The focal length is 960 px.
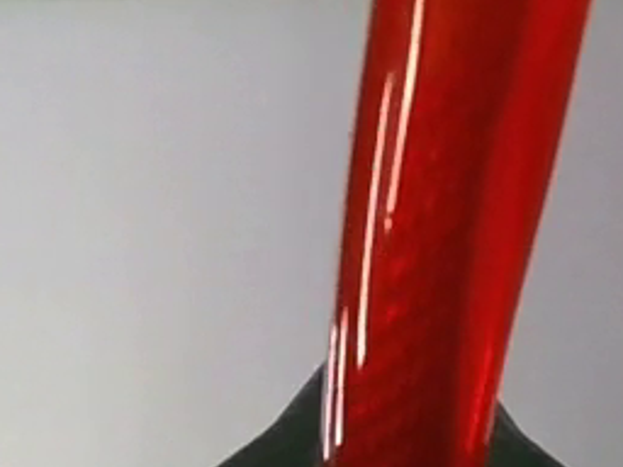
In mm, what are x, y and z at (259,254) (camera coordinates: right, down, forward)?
(-46, 19, 891)

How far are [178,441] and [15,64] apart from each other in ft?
1.242

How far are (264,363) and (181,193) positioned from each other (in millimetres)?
174

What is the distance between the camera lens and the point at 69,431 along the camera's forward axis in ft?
2.939

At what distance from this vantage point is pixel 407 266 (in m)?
0.067

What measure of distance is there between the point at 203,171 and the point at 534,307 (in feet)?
1.083

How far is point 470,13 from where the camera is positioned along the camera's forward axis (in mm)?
63

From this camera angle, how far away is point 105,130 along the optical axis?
2.976 ft

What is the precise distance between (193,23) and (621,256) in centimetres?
45.1

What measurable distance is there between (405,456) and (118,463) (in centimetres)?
86.4

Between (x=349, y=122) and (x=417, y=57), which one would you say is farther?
(x=349, y=122)

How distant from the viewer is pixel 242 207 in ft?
2.934

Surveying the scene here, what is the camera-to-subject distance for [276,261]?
0.889 m

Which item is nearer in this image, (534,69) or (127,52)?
(534,69)

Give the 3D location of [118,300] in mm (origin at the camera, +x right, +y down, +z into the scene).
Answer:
(-175, 62, 898)

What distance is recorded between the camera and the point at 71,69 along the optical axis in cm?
91.2

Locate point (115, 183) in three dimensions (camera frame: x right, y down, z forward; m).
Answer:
(-0.177, -0.045, 0.904)

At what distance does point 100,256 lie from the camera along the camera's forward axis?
901 mm

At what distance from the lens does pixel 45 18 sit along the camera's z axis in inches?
36.07

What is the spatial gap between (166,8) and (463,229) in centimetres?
87.9
